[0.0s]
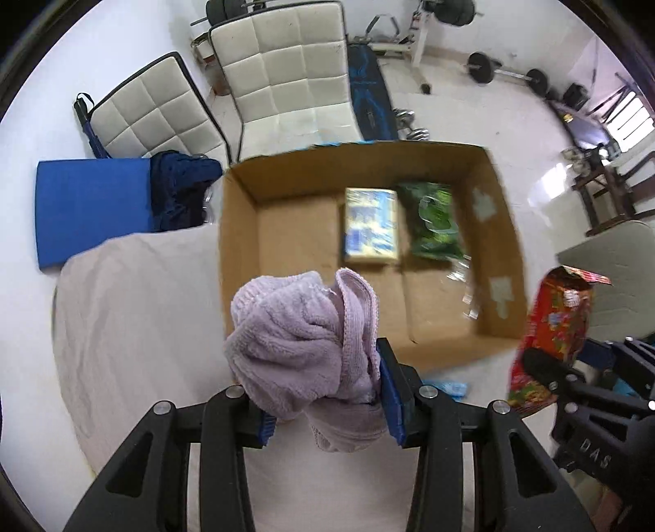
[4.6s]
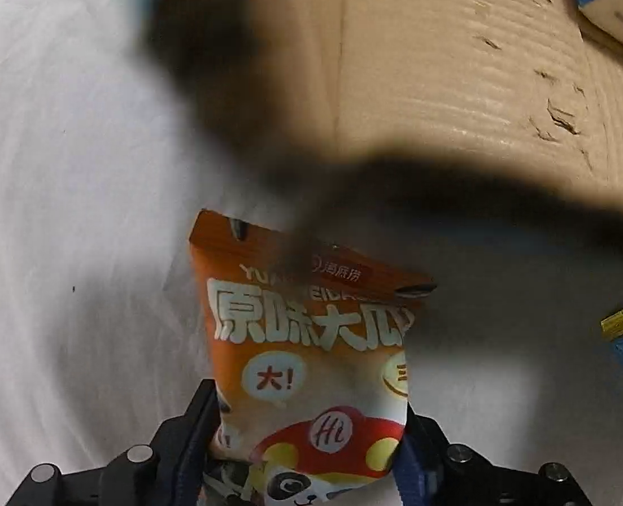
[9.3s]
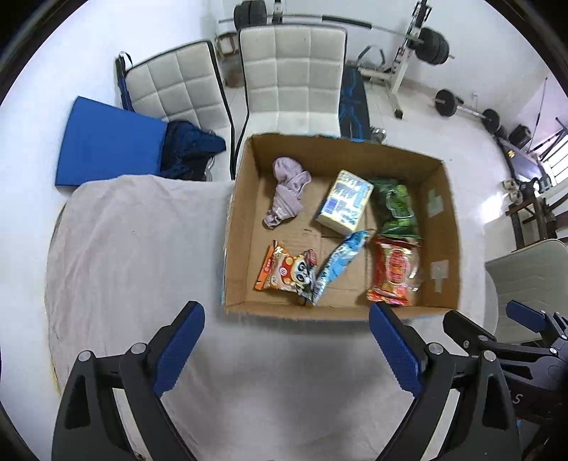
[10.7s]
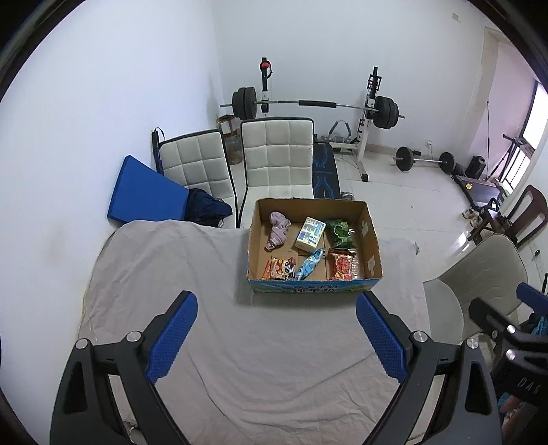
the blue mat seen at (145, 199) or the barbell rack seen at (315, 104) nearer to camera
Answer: The blue mat, I think.
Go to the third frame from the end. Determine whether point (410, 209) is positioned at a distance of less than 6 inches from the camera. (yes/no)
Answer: Yes.
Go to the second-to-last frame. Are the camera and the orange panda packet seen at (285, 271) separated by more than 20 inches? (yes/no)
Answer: No.
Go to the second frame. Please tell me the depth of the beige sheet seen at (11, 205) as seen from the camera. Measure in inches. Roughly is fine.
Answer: Roughly 5 inches.
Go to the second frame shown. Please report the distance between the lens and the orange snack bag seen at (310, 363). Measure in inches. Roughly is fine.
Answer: 3 inches or so.
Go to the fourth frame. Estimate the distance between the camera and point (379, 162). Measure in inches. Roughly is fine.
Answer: It's roughly 82 inches from the lens.
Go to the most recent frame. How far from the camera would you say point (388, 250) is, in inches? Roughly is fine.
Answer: 24 inches, roughly.
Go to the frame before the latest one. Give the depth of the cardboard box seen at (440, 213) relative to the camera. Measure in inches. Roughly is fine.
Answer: The depth is 12 inches.
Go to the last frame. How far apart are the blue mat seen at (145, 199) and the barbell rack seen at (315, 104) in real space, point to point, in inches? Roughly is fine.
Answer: roughly 60 inches
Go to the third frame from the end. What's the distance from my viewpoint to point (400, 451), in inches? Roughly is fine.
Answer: Around 3 inches.
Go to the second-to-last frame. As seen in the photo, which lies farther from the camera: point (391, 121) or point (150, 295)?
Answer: The more distant is point (391, 121).
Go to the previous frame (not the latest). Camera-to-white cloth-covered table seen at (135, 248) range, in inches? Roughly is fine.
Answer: Looks like 14 inches.
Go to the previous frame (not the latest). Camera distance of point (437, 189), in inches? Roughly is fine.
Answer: About 12 inches.
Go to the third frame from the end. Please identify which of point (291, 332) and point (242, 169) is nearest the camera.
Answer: Point (291, 332) is the nearer one.
